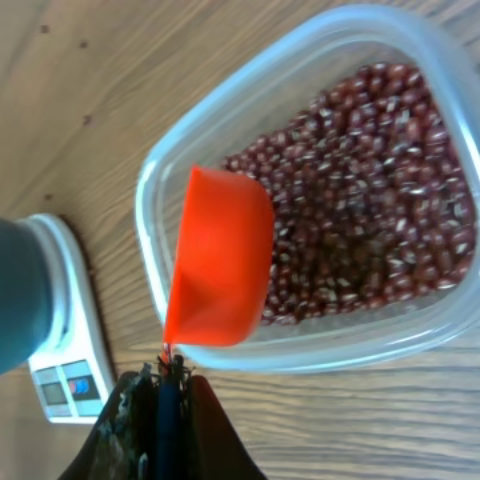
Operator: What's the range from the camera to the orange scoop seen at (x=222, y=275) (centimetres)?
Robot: The orange scoop seen at (x=222, y=275) sits about 13.5 centimetres away.
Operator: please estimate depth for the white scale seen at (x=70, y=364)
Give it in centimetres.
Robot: 42.4 centimetres.
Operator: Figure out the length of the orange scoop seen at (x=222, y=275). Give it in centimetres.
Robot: Approximately 6.0 centimetres.
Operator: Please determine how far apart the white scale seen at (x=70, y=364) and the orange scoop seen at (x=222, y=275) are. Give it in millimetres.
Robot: I'd say 333 millimetres.
